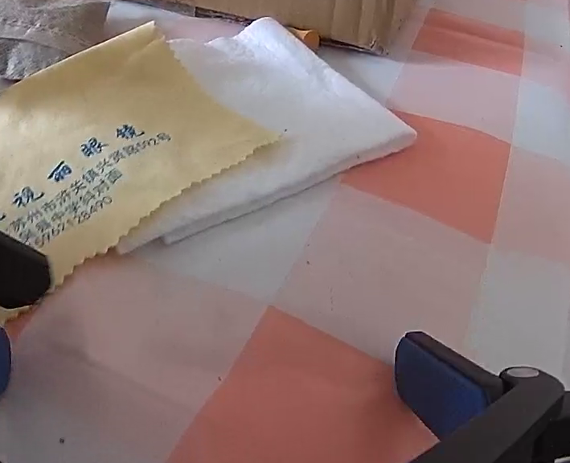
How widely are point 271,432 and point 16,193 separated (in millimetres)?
116

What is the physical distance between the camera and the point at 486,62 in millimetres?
275

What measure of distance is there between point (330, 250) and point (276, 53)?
109 millimetres

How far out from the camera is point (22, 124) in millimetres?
205

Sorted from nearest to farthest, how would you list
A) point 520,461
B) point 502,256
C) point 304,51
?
point 520,461
point 502,256
point 304,51

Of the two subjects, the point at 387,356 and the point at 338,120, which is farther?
the point at 338,120

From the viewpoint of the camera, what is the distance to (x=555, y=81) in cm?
27.1

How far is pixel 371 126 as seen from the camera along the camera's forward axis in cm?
21.8

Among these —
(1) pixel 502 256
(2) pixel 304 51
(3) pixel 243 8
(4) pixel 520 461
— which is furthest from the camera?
(3) pixel 243 8

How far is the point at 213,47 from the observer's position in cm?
25.5

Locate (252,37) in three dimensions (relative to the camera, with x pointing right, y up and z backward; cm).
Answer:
(-1.4, 8.7, -26.0)

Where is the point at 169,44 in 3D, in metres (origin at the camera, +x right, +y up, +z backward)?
(-0.046, 0.076, -0.232)

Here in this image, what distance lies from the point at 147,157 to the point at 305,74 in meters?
0.082

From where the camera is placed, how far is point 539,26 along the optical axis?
0.315m

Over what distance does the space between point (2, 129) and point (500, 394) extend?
0.190 meters

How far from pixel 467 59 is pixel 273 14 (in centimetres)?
9.7

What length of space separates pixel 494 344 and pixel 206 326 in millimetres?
82

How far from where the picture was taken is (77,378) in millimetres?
143

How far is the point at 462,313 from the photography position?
172 millimetres

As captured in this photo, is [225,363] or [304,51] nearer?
[225,363]

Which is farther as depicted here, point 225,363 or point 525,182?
point 525,182

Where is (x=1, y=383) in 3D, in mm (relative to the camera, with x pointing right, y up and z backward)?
(-64, -36, -124)

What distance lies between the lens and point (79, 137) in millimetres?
201
